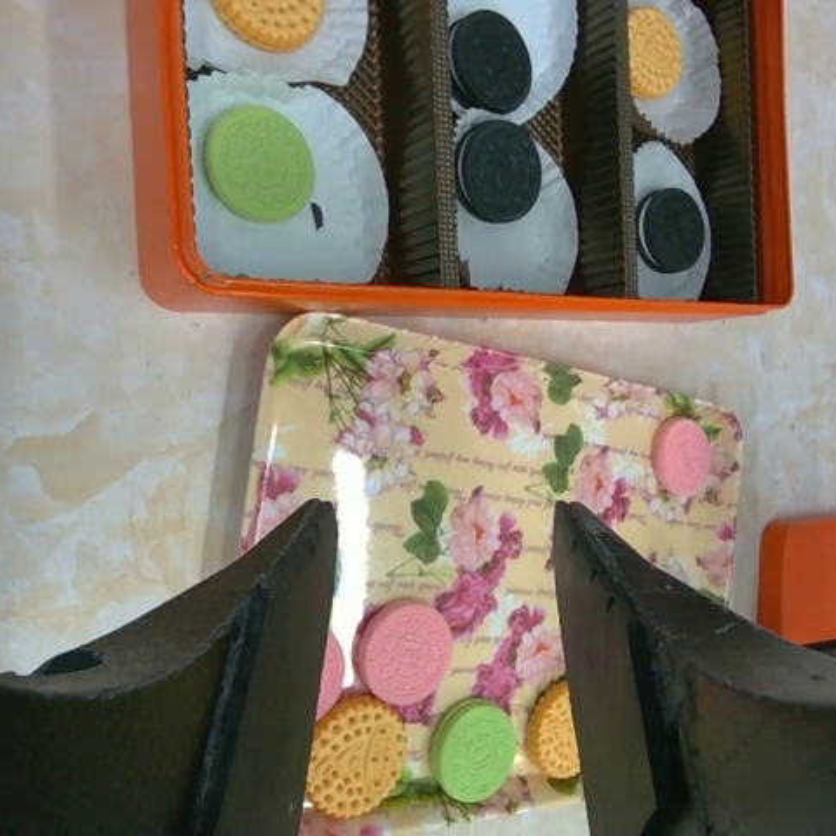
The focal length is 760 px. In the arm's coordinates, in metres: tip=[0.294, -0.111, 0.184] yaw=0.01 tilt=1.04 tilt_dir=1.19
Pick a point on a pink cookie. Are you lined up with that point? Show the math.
Pink cookie: pixel (404, 650)
Going straight down, the gripper lands at: (202, 488)
Gap right in the image ≈ 0.086 m
Gap up in the image ≈ -0.071 m
Image right, in the arm's axes = (cos(yaw), sin(yaw)) = (cos(0.01), sin(0.01)) = (1.000, 0.010)
Image up, in the arm's axes = (-sin(yaw), cos(yaw)) = (-0.010, 1.000)
Move = gap right * image right + gap up * image up = 0.086 * (1.000, 0.010) + (-0.071) * (-0.010, 1.000) = (0.087, -0.070) m
Goal = tip + move = (0.294, -0.111) + (0.087, -0.070) = (0.381, -0.181) m
Distance to move = sqrt(0.087^2 + (-0.070)^2) = 0.112 m
Lined up (within 0.02 m)? 0.112 >= 0.02, so no
